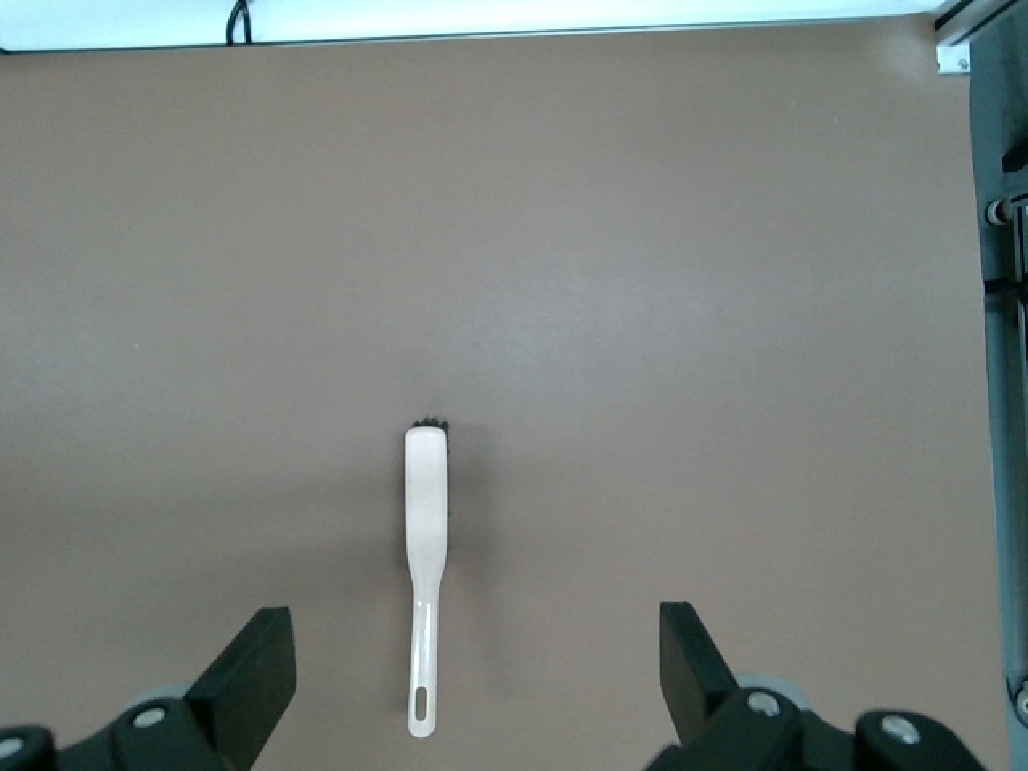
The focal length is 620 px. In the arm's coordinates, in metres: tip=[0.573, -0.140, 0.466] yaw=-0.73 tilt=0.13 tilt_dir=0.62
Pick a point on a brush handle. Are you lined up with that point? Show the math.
Brush handle: at (426, 603)
Spot straight below the gripper: (491, 451)
Offset right in the picture ≈ -0.061 m
Offset up in the picture ≈ -0.137 m
Picture right, in the arm's axes = (cos(yaw), sin(yaw)) = (cos(-0.73), sin(-0.73)) = (0.745, -0.667)
Picture up, in the arm's axes = (-sin(yaw), cos(yaw)) = (0.667, 0.745)
Move = offset right · picture right + offset up · picture up = -0.061 · (0.745, -0.667) + (-0.137) · (0.667, 0.745) = (-0.137, -0.061) m
Target = tip + move = (0.573, -0.140) + (-0.137, -0.061) = (0.436, -0.201) m
Length of the move = √((-0.137)² + (-0.061)²) = 0.150 m
Lined up (within 0.02 m)? 0.150 ≥ 0.02, so no
